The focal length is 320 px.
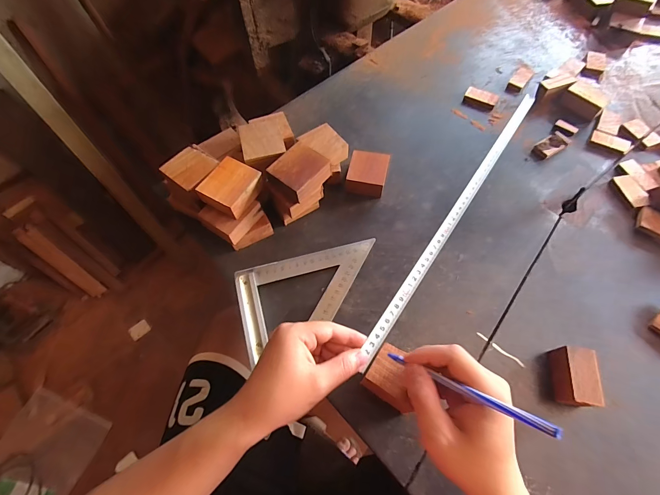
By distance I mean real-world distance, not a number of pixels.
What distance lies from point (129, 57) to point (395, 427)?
1.279m

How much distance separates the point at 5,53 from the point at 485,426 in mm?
1045

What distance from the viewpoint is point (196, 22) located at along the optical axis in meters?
0.970

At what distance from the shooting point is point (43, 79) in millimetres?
951

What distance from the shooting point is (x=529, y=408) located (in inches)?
13.82

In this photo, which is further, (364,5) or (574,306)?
(364,5)

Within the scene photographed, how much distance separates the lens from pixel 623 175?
0.483m

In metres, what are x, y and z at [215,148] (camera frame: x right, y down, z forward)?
(-0.176, -0.151, 0.491)

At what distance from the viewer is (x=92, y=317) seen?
4.179 feet

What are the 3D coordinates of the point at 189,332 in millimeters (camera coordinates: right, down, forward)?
(-557, 339, 1269)

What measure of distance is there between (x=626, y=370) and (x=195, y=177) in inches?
22.08

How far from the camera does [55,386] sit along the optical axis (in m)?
1.111

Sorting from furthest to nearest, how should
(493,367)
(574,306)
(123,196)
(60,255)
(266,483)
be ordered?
(60,255) → (123,196) → (266,483) → (574,306) → (493,367)

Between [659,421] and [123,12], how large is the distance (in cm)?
146.8

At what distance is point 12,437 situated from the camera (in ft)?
3.440

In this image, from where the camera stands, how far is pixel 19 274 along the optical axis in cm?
130.6

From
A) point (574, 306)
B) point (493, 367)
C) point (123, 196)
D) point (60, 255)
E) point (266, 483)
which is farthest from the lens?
point (60, 255)

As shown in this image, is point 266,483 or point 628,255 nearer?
point 628,255

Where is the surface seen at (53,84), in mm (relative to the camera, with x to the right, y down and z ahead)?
(-839, -494, 969)

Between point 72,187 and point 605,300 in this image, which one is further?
point 72,187

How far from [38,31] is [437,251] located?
48.79 inches

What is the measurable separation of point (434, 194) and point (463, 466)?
341mm

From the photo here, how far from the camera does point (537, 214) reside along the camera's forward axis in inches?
18.07
